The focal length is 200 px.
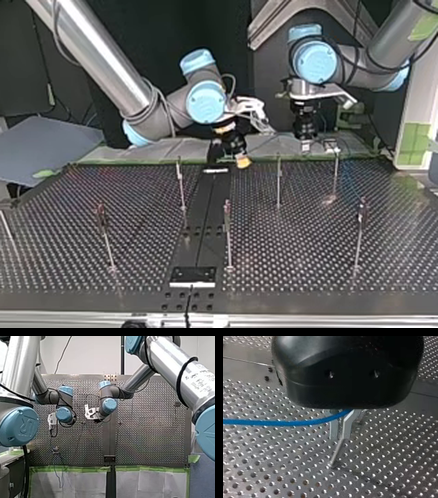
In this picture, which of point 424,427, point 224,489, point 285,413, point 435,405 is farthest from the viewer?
point 435,405

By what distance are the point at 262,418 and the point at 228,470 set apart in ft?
0.355

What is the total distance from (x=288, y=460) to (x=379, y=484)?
15.5 centimetres

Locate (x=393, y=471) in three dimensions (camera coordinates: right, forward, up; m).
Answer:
(0.108, 0.355, -0.093)

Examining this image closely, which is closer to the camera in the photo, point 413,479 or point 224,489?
point 224,489

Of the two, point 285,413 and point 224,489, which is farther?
point 285,413

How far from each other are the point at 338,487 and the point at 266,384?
0.845ft

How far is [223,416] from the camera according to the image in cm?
36.3

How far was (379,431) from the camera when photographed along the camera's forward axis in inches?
15.91

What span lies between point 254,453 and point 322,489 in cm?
12.5

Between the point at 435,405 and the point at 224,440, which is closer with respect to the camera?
the point at 224,440

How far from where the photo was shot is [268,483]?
0.305 metres

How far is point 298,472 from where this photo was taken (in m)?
0.325

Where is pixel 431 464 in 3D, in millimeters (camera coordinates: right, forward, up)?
(184, 378, -86)

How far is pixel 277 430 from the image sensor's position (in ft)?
1.198

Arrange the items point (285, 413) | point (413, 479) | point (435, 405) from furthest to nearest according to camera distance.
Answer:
point (435, 405) > point (285, 413) > point (413, 479)

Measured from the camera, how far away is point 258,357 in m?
0.481

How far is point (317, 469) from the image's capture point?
1.089 ft

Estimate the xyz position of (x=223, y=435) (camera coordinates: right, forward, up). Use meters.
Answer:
(-0.180, 0.339, -0.031)

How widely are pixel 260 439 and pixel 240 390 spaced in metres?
0.125

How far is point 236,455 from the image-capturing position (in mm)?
322

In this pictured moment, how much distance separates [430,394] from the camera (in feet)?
1.660
